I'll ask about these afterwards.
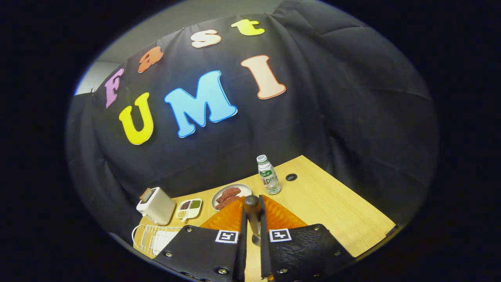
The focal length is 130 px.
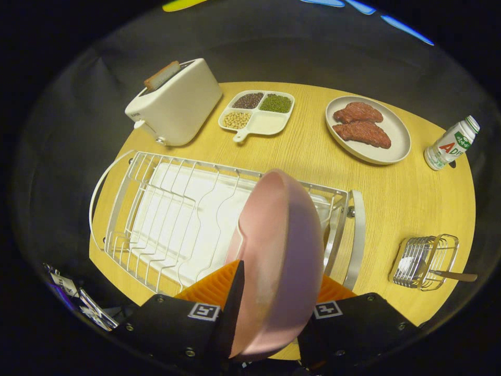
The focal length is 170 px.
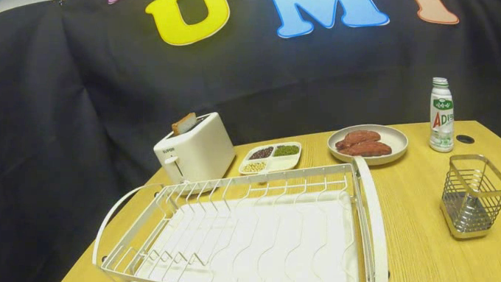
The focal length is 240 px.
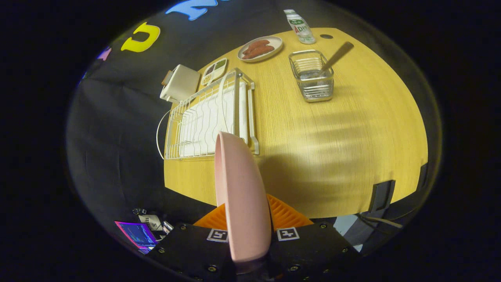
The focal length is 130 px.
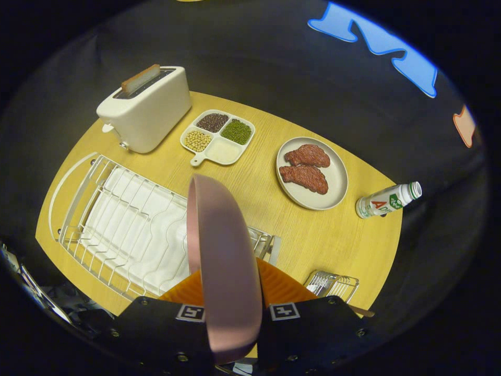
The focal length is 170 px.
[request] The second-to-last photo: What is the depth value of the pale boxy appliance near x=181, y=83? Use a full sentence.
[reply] From where the picture was taken, the pale boxy appliance near x=181, y=83 is about 17.8in away.
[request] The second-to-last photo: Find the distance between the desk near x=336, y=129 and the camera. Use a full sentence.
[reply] The depth of the desk near x=336, y=129 is 8.7in.
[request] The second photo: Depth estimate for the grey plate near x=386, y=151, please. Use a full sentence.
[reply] The photo places the grey plate near x=386, y=151 at a depth of 9.8in.
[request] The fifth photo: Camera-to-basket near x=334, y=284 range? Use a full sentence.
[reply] The basket near x=334, y=284 appears at a camera distance of 9.5in.
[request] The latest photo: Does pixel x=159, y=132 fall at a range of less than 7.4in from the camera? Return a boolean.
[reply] False
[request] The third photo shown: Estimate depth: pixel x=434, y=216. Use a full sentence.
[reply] From the look of it, pixel x=434, y=216 is 10.6in from the camera.
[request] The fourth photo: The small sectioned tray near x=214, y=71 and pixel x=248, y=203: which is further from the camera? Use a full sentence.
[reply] Between the small sectioned tray near x=214, y=71 and pixel x=248, y=203, the object deeper in the scene is the small sectioned tray near x=214, y=71.
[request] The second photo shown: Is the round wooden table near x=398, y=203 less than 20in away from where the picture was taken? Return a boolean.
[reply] True
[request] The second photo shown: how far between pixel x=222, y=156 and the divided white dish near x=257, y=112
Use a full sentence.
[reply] A straight line from pixel x=222, y=156 to the divided white dish near x=257, y=112 would be 5.4in long.
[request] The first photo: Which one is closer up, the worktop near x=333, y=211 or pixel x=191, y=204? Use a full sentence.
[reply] Measured from the camera, the closer of the worktop near x=333, y=211 and pixel x=191, y=204 is the worktop near x=333, y=211.
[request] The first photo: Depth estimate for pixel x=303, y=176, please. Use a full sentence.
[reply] Relative to the camera, pixel x=303, y=176 sits at a depth of 21.6in.
